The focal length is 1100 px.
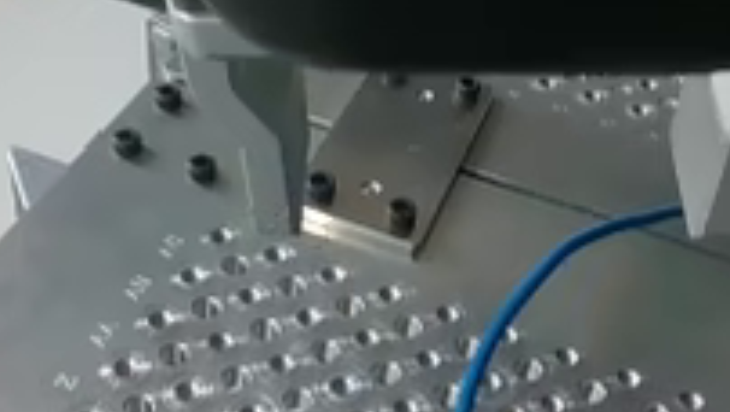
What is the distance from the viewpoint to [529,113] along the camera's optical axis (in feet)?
1.425

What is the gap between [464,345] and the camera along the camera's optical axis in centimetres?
34.7

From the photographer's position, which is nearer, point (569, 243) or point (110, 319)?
point (110, 319)

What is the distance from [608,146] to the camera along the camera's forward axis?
0.424 meters

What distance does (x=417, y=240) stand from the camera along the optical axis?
1.220 ft

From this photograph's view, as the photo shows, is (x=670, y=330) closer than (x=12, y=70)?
Yes

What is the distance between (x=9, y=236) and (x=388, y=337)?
0.127 metres

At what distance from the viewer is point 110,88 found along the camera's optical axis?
158.9 centimetres

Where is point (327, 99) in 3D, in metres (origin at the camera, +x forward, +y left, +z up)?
(0.426, 0.015, 0.042)

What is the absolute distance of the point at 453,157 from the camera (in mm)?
404

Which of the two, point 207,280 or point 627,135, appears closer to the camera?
point 207,280

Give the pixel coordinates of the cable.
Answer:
[471, 370]

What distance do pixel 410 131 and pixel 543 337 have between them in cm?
10.1

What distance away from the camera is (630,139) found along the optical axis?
1.409 ft

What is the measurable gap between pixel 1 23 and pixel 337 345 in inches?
58.51

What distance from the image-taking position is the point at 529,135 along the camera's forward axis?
424 mm

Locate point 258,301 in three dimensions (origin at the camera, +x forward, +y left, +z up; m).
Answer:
(0.351, 0.034, -0.030)

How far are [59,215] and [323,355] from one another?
102 mm
